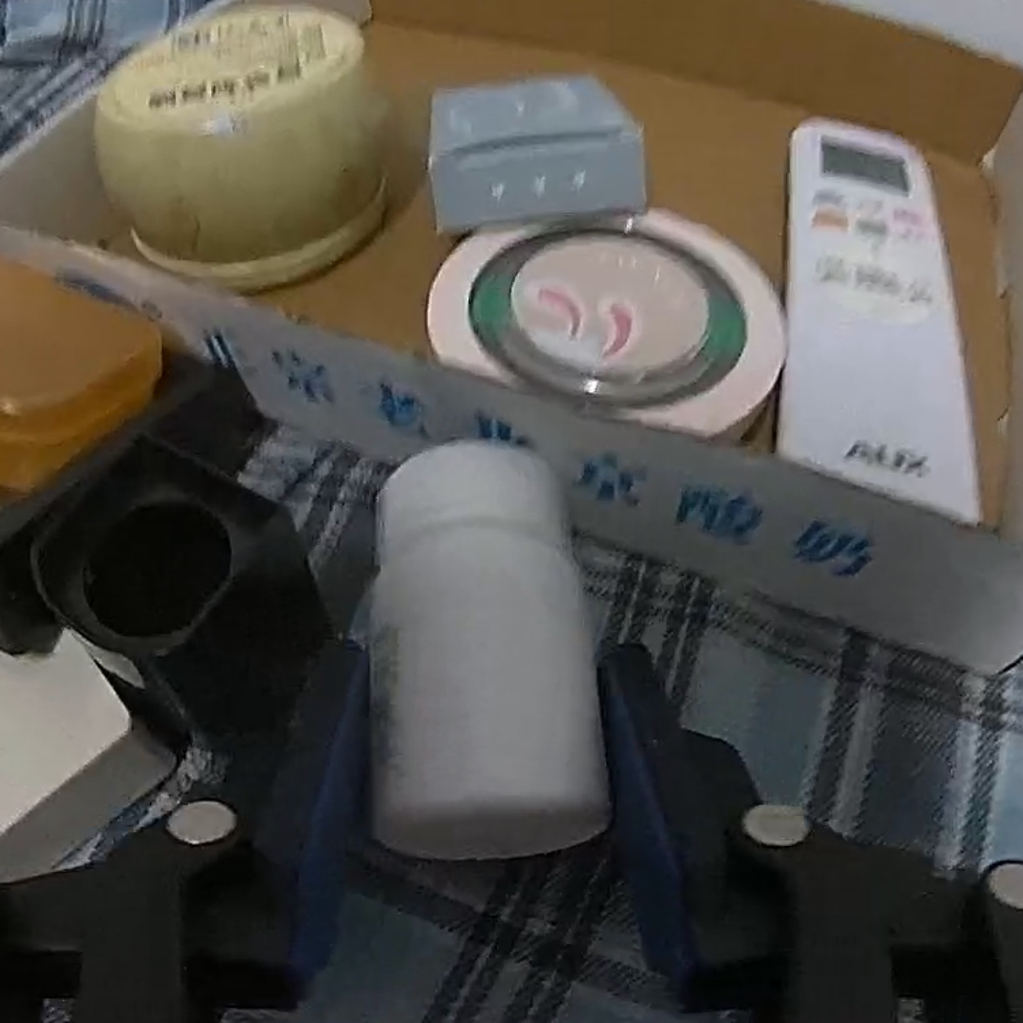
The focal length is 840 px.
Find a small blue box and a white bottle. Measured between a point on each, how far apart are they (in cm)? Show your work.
Small blue box: at (548, 146), depth ≈ 17.0 cm
White bottle: at (488, 748), depth ≈ 9.5 cm
Difference in the image plane ≈ 10.1 cm
Depth difference = 17.0 - 9.5 = 7.5 cm
Straight-line distance = sqrt(difference in the image plane^2 + depth difference^2) = sqrt(10.1^2 + 7.5^2) = 12.6 cm
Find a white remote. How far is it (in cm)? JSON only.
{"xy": [873, 392], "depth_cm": 14.8}
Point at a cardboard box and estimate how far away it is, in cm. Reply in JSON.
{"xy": [715, 66], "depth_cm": 24.3}
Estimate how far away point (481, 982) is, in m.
0.104
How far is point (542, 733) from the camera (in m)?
0.097
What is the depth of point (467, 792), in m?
0.092
